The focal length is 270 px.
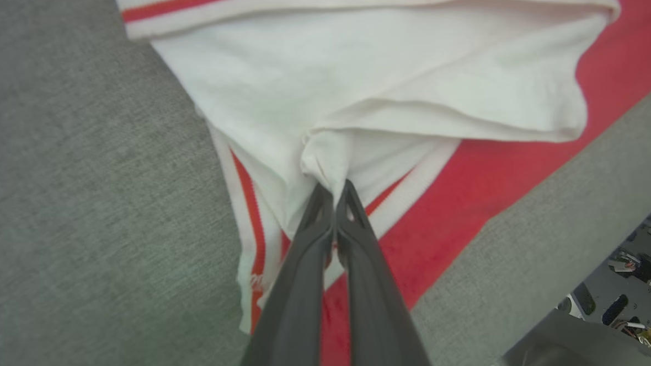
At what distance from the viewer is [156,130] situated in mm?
91

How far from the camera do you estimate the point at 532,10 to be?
3.53 inches

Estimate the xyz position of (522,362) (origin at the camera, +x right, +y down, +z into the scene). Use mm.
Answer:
(246, 225, 332)

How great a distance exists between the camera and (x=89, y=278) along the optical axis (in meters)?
0.09

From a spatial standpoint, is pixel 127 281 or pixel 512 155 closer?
pixel 127 281

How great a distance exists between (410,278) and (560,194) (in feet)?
0.28

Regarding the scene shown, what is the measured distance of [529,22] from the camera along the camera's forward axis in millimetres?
90

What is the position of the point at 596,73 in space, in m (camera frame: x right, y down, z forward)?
(0.129, -0.052, 0.119)

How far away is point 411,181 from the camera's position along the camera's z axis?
0.10 m

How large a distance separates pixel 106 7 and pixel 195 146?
5.7cm

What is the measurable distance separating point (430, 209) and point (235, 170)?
0.08 metres

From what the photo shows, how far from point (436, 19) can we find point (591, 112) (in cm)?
9.7

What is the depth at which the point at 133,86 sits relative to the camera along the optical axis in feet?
0.29

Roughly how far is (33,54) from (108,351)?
10.6 centimetres

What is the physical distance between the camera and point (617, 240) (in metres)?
0.14

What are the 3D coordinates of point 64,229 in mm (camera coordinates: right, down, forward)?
(-88, 16, 88)

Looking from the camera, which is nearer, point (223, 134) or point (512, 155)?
point (223, 134)

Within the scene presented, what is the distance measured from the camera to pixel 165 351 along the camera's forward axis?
0.10 meters

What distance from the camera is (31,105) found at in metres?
0.08

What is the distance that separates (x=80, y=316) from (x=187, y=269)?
40 millimetres
